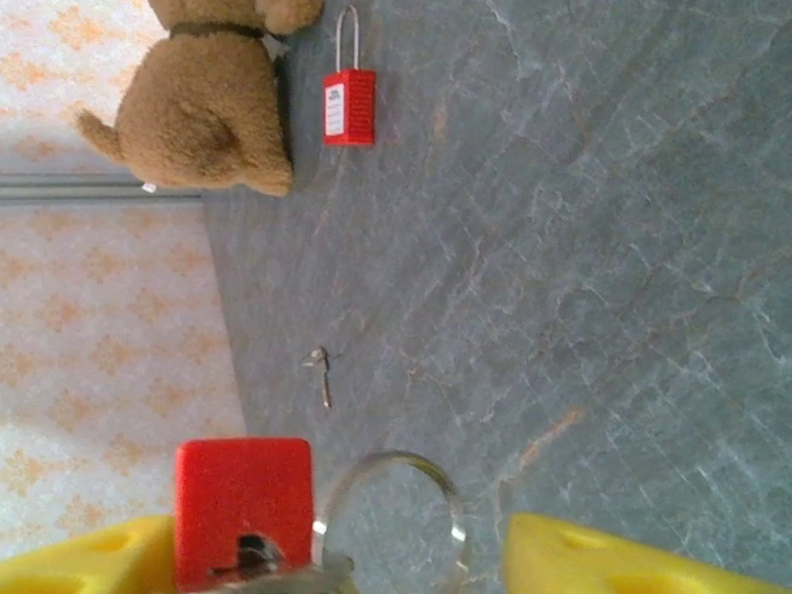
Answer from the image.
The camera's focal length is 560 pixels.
How should I move, left or right, to get my gripper in line with the teddy bear at (197, 124)?
=> Left.
With depth held fixed, what translation aligns the gripper with the padlock at (350, 89) in mm? Don't use digits.
=> Right five millimetres / up fifty-six millimetres.
Would a 200 millimetres advance of the TCP along its approach vector fall short of the padlock at (350, 89)? (yes/no)
=> Yes.
How much farther forward along the gripper's pointing direction is the teddy bear at (197, 124) than the fingertips in mm? Don't use digits.
=> Four hundred nine millimetres.
